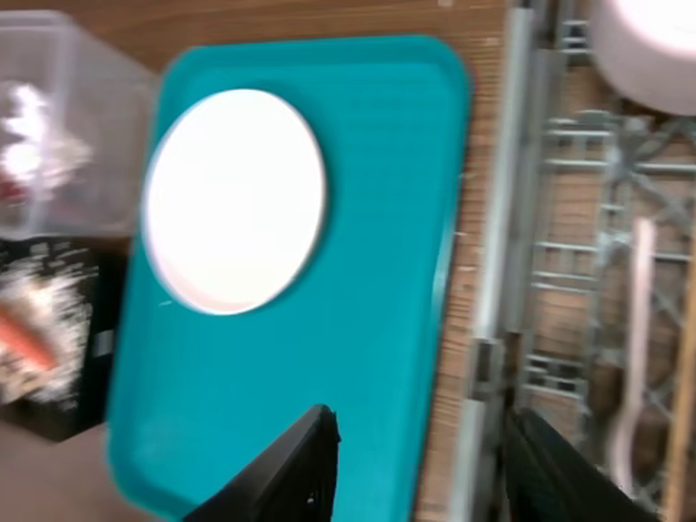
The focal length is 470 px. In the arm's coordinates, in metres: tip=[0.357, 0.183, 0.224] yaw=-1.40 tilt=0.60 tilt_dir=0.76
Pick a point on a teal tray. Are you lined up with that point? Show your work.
Teal tray: at (222, 377)
Where the gripper would land, going straight down: (545, 333)
Offset right in the picture ≈ -0.269 m
Offset up in the picture ≈ -0.049 m
Picture right, in the arm's axes = (cos(yaw), sin(yaw)) = (cos(-1.40), sin(-1.40)) = (0.170, -0.985)
Picture up, in the arm's axes = (-sin(yaw), cos(yaw)) = (0.985, 0.170)
Move = offset right × picture right + offset up × picture up = -0.269 × (0.170, -0.985) + (-0.049) × (0.985, 0.170) = (-0.094, 0.257) m
New position = tip + move = (0.357, 0.183) + (-0.094, 0.257) = (0.263, 0.440) m
Length of the move = √((-0.094)² + 0.257²) = 0.274 m
Lined up (within 0.02 m)? 0.274 ≥ 0.02, so no
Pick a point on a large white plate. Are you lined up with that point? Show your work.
Large white plate: at (235, 200)
Where the gripper would land, going straight down: (545, 333)
Offset right in the picture ≈ -0.258 m
Offset up in the picture ≈ 0.103 m
Picture right, in the arm's axes = (cos(yaw), sin(yaw)) = (cos(-1.40), sin(-1.40)) = (0.170, -0.985)
Picture up, in the arm's axes = (-sin(yaw), cos(yaw)) = (0.985, 0.170)
Move = offset right × picture right + offset up × picture up = -0.258 × (0.170, -0.985) + 0.103 × (0.985, 0.170) = (0.058, 0.272) m
New position = tip + move = (0.357, 0.183) + (0.058, 0.272) = (0.415, 0.455) m
Length of the move = √(0.058² + 0.272²) = 0.278 m
Lined up (within 0.02 m)? 0.278 ≥ 0.02, so no
